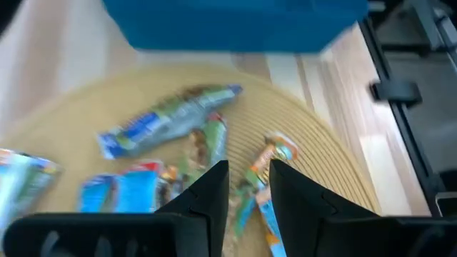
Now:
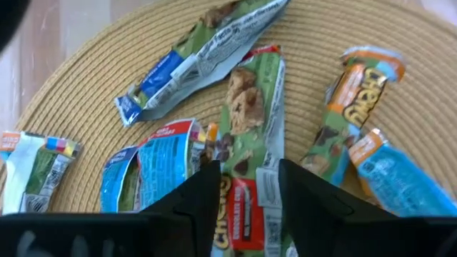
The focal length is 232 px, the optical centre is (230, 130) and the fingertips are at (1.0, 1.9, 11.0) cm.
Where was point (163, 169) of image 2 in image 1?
[136, 194]
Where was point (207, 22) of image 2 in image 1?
[181, 98]
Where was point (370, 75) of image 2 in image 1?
[277, 152]
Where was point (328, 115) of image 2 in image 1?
[248, 171]
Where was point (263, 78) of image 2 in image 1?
[211, 140]
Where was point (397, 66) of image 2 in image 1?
[294, 151]
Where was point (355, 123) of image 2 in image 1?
[262, 181]
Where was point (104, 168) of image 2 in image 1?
[83, 189]
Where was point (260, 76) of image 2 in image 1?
[210, 139]
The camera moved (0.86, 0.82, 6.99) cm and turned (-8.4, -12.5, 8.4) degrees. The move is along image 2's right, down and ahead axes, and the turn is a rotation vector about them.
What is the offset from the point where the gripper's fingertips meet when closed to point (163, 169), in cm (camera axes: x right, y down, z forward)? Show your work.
Same point in image 1: (136, 194)
Lens distortion: small
Without the rotation = (136, 194) rotated by (8.4, 12.5, -8.4) degrees = (200, 164)
Shift in x = 200 - 163 = 37 px
Pixels from centre = 200 - 230 = -30 px
Depth = (focal length * move right - pixels from centre * move ahead) / shift = (232 * 0.86 - (-30) * 6.99) / 37 = (199.52 - (-209.7)) / 37 = 409.22 / 37 = 11.1 cm
Right of the camera = (x - centre x) * depth / focal length = (163 - 230) * 11.1 / 232 = -3.2 cm
Down from the camera = (y - centre y) * depth / focal length = (169 - 130) * 11.1 / 232 = 1.9 cm
Offset = (right, down, depth) - fingertips = (-3.2, 1.9, 11.1) - (1.0, 1.9, 11.0) = (-4.2, 0.0, 0.1) cm
Between the fingers? maybe
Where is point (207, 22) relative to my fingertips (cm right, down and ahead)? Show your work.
Same point in image 1: (181, 98)
Lens distortion: small
Without the rotation = (181, 98) rotated by (8.4, 12.5, -8.4) degrees = (225, 68)
Shift in y = 68 - 22 = 46 px
Pixels from centre = 68 - 130 = -62 px
Depth = (focal length * move down - pixels from centre * move ahead) / shift = (232 * 0.82 - (-62) * 6.99) / 46 = (190.24 - (-433.38)) / 46 = 623.62 / 46 = 13.6 cm
Right of the camera = (x - centre x) * depth / focal length = (207 - 230) * 13.6 / 232 = -1.3 cm
Down from the camera = (y - centre y) * depth / focal length = (22 - 130) * 13.6 / 232 = -6.3 cm
Offset = (right, down, depth) - fingertips = (-1.3, -6.3, 13.6) - (1.0, 1.9, 11.0) = (-2.3, -8.2, 2.6) cm
Between the fingers? no
